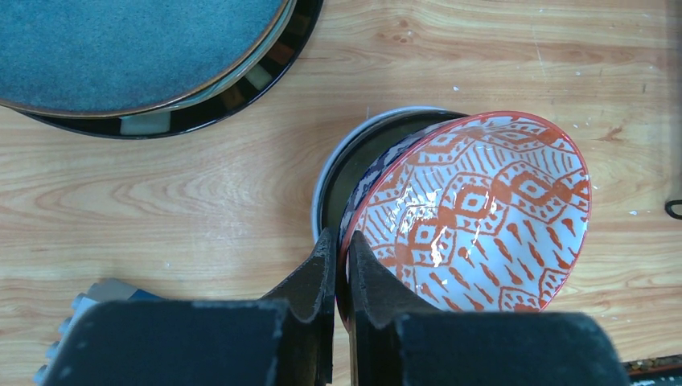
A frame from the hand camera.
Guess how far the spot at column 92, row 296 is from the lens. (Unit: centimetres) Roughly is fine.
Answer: 20 centimetres
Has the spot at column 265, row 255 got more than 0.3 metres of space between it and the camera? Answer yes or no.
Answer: no
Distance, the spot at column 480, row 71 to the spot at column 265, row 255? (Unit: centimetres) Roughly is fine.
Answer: 20 centimetres
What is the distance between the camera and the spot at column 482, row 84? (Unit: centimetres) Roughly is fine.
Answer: 25 centimetres
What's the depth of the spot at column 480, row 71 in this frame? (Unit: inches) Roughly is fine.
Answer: 10 inches
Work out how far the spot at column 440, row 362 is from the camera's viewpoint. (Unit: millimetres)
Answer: 31 millimetres
